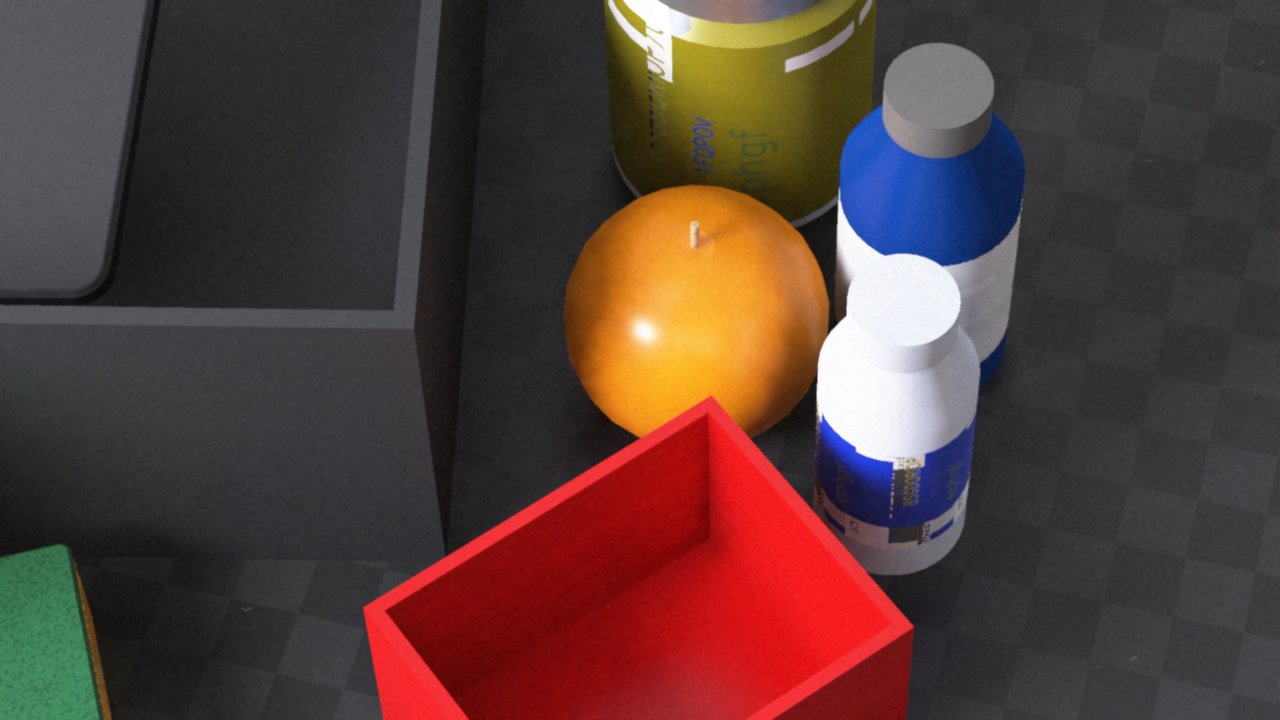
Depth to the spot at pixel column 331, row 195, please. (Unit: centimetres)

106.7

Give me the range from the camera to the bottle at column 936, row 188. (Unit: centimetres)

94.5

camera to the spot at pixel column 1135, row 164 distance pls
(Unit: centimetres)

107.0

Does the gap between the lens and the spot at pixel column 1157, row 604 exceed 240 cm? (Y/N)

N.

How much is the distance from the bottle at column 936, row 188 to the spot at pixel column 704, row 394 in centimetres?

8.8

Quick one: depth of the spot at pixel column 327, row 261 in centimetres?

105.3

